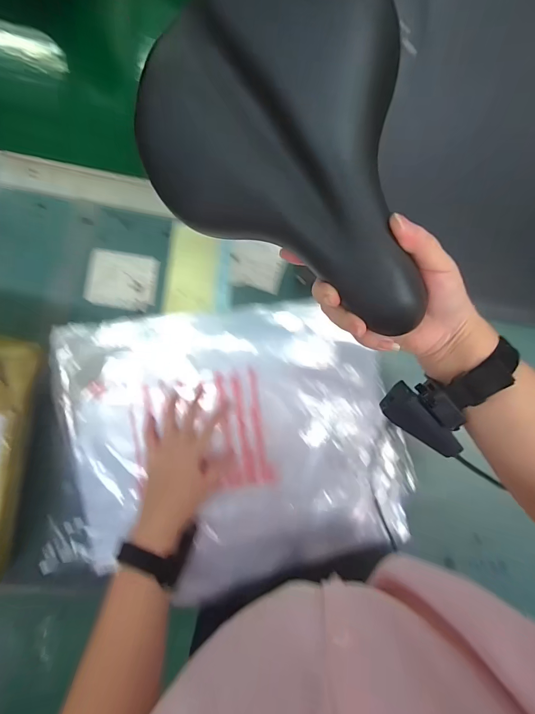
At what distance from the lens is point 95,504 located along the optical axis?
1.473ft

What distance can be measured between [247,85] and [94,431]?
40.9 centimetres

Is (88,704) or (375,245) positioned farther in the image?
(88,704)

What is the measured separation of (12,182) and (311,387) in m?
0.451

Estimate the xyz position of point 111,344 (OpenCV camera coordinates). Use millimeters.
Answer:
(-200, -16, 446)

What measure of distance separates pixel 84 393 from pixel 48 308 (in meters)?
0.115

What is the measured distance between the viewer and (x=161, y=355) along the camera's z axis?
17.69 inches

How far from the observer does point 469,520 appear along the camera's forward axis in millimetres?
513

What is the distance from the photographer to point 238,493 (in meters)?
0.469

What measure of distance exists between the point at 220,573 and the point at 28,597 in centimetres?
144.9

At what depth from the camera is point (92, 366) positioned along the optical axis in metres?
0.445

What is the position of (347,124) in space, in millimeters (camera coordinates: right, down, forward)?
(50, -147, 220)

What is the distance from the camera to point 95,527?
1.470ft

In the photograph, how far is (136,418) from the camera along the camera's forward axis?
1.483ft

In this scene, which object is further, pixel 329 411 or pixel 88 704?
pixel 329 411

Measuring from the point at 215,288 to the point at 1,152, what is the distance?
0.996 feet

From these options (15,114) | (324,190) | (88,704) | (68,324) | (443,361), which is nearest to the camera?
(324,190)

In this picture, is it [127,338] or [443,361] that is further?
[127,338]

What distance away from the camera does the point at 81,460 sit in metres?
0.446

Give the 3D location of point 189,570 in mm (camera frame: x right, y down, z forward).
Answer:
(-105, 288, 468)

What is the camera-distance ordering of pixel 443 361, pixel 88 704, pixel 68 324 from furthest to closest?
pixel 68 324 > pixel 88 704 > pixel 443 361

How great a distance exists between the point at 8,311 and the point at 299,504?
0.449 metres

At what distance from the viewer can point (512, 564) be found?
48.4cm
